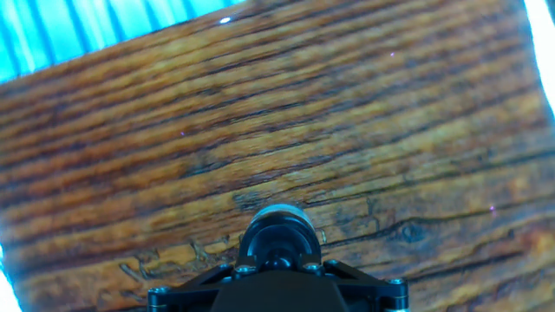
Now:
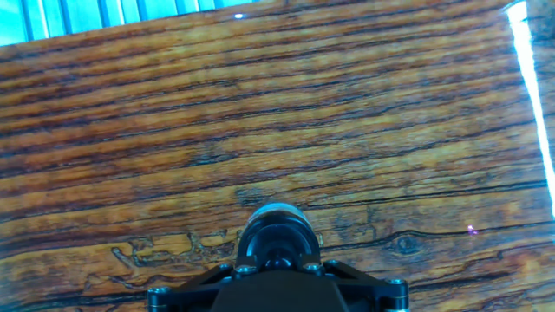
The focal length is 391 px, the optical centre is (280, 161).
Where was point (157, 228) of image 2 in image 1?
[160, 241]
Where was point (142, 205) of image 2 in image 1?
[144, 220]
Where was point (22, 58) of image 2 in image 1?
[13, 94]
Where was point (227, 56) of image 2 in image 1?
[207, 65]
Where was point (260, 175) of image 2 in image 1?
[255, 178]
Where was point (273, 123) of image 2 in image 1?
[262, 125]
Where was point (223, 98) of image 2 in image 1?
[209, 106]
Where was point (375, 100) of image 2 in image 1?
[362, 88]
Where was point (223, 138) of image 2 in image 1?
[214, 146]
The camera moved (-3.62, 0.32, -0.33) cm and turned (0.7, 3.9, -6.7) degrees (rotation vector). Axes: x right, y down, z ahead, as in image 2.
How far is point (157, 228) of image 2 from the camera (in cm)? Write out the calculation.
Same point in image 1: (160, 241)
Lens distortion: small
Corrected for the turn = (160, 241) rotated by (-0.7, -3.9, 6.7) degrees = (121, 231)
Shift in x = 121 - 157 = -36 px
Pixels from centre = 121 - 280 = -159 px
Depth = (focal length · move right - pixels from centre · move ahead) / shift = (391 · (-3.62) - (-159) · (-0.33)) / (-36) = (-1415.42 - 52.47) / (-36) = -1467.89 / (-36) = 40.8 cm
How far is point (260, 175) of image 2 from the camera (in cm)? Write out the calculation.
Same point in image 1: (255, 178)
Lens distortion: small
Corrected for the turn = (255, 178) rotated by (-0.7, -3.9, 6.7) degrees = (226, 178)
Shift in x = 226 - 260 = -34 px
Pixels from centre = 226 - 280 = -54 px
Depth = (focal length · move right - pixels from centre · move ahead) / shift = (391 · (-3.62) - (-54) · (-0.33)) / (-34) = (-1415.42 - 17.82) / (-34) = -1433.24 / (-34) = 42.2 cm
